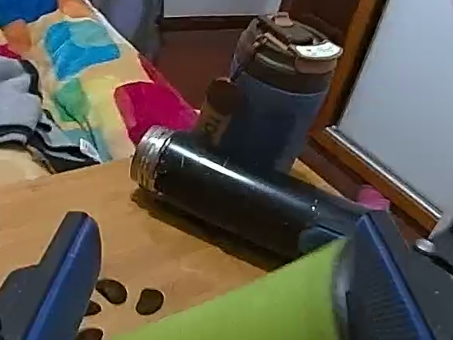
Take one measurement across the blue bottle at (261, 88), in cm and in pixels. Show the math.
Actual span ≈ 8.3 cm
Endpoints: (229, 72), (317, 118)
Span in pixels = √((317 − 229)² + (118 − 72)²) = 99 px
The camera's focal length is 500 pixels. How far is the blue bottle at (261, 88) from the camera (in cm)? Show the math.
Distance from the camera = focal length × actual span ÷ span in pixels = 500 × 8.3 ÷ 99 = 41.9 cm
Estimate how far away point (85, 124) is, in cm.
76.5
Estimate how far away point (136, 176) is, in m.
0.398
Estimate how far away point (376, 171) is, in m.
1.651
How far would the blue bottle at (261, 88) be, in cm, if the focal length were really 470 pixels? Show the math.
Distance from the camera = focal length × actual span ÷ span in pixels = 470 × 8.3 ÷ 99 = 39.4 cm
